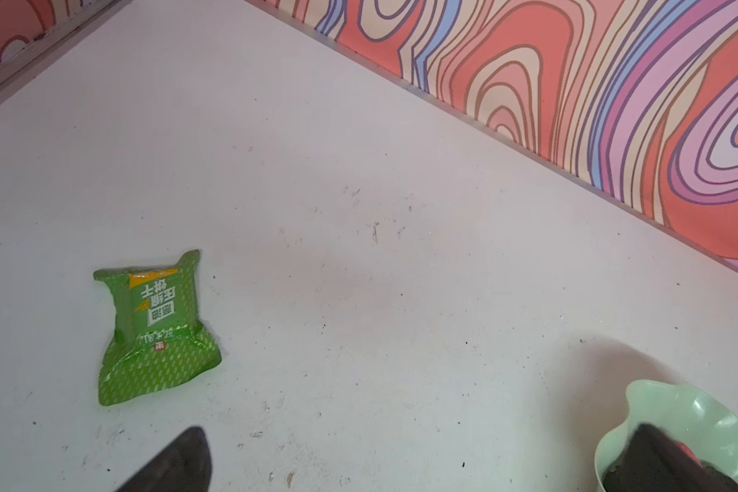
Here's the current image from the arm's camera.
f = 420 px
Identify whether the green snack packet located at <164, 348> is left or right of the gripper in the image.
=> left
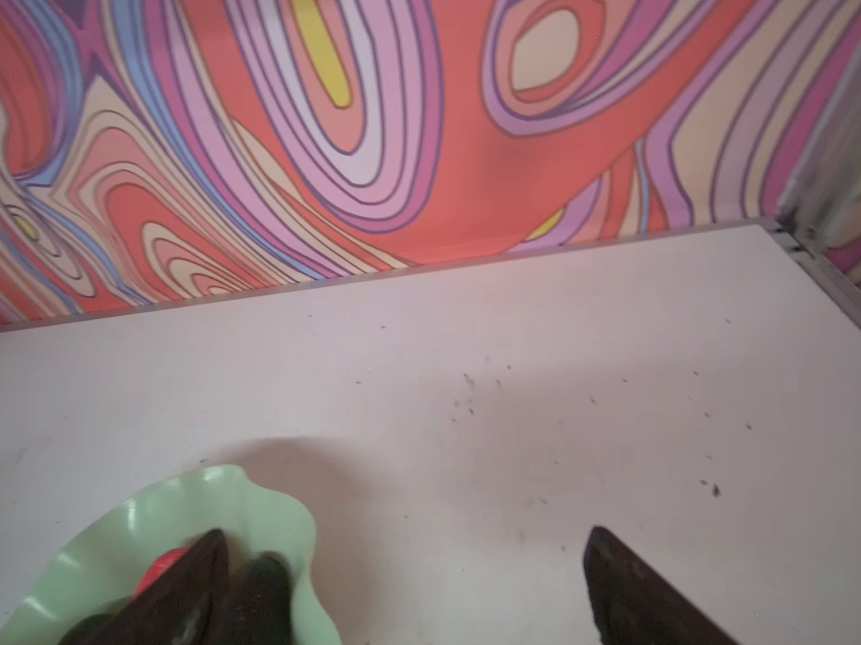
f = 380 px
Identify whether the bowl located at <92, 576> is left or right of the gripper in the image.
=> left
